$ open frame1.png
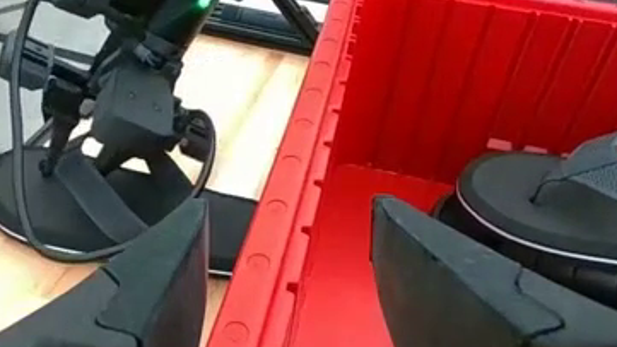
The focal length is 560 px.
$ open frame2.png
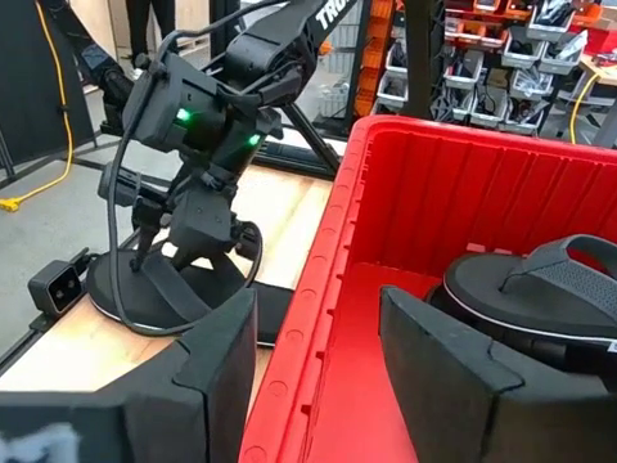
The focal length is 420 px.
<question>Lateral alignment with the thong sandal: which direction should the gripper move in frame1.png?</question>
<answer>Right.</answer>
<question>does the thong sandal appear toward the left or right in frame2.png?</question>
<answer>Right.</answer>
